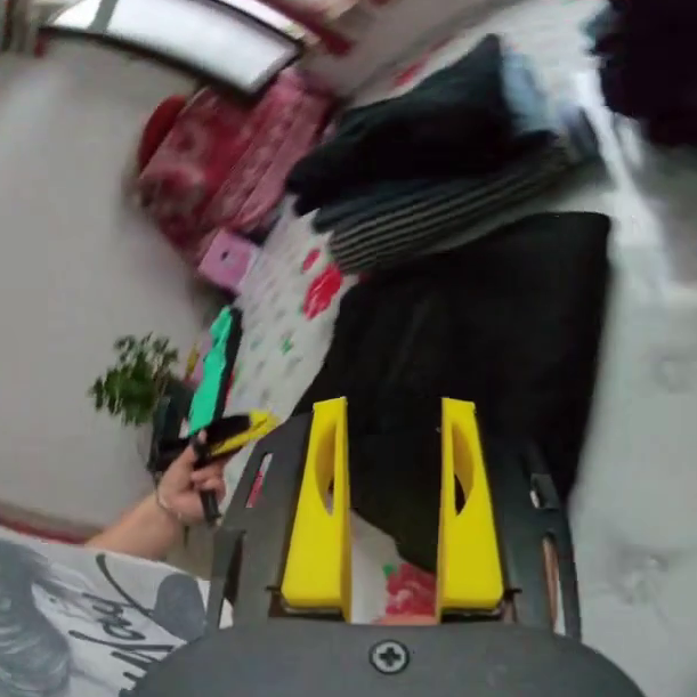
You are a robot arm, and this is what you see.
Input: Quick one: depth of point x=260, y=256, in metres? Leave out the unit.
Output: 1.448
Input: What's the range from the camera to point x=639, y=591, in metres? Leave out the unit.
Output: 0.107
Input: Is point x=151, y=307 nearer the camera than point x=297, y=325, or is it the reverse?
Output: point x=297, y=325
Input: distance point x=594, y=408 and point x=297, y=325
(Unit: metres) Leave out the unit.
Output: 0.635
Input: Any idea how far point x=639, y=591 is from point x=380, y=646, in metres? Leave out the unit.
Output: 0.219
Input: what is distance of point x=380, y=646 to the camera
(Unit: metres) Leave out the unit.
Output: 0.037
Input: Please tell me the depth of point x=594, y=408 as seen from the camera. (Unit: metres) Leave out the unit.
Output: 0.195
